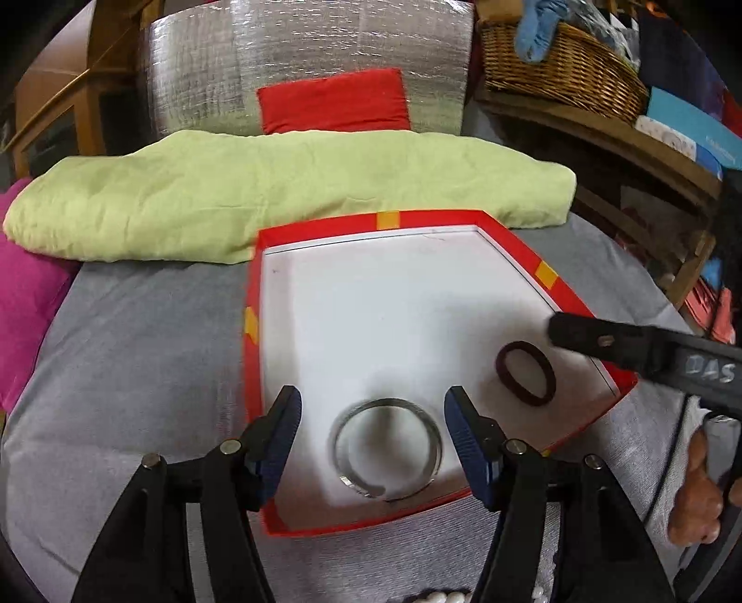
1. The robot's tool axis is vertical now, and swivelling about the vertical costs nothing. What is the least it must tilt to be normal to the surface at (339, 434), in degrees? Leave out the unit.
0
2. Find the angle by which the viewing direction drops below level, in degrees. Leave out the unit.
45
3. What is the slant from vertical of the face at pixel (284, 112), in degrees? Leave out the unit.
22
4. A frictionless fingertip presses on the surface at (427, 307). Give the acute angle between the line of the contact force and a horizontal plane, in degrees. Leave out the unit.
87
